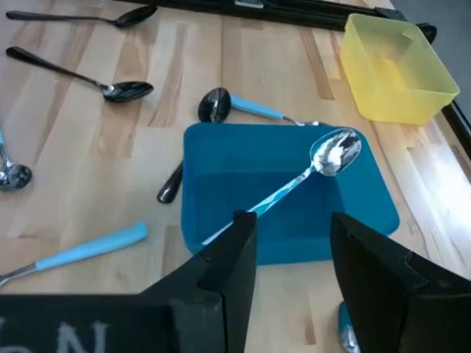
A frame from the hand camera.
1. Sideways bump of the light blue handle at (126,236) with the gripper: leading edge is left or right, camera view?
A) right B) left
B)
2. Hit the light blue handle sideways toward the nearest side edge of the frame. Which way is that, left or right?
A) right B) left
B)
